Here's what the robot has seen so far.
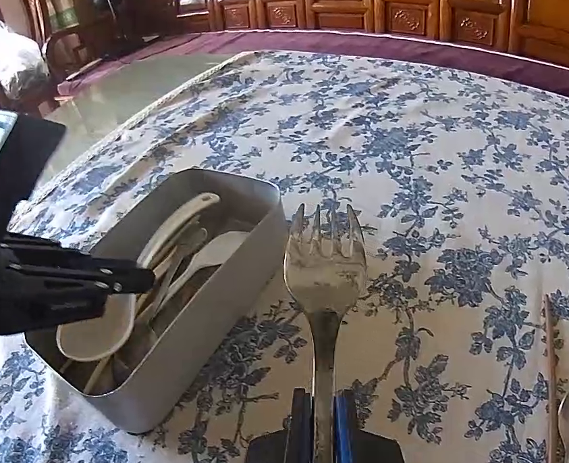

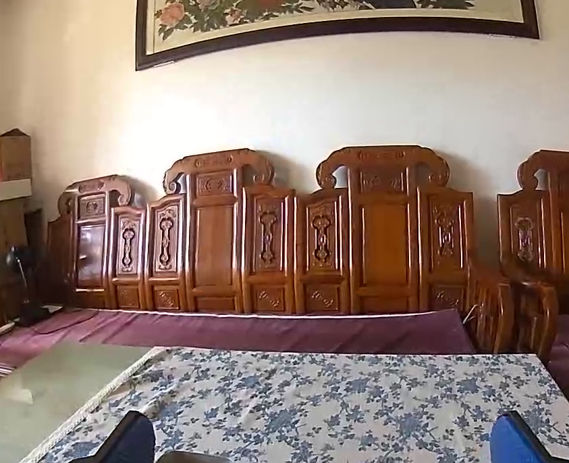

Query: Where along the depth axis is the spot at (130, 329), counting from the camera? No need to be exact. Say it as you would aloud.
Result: one hundred fifty-eight centimetres
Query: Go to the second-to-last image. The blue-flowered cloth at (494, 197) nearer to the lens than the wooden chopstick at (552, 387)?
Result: no
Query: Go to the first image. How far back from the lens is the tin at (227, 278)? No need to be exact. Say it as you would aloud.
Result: twenty-eight centimetres
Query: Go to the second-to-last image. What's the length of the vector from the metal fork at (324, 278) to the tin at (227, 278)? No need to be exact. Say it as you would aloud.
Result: thirteen centimetres
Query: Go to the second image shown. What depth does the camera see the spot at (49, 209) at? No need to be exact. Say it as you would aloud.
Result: two hundred fourteen centimetres
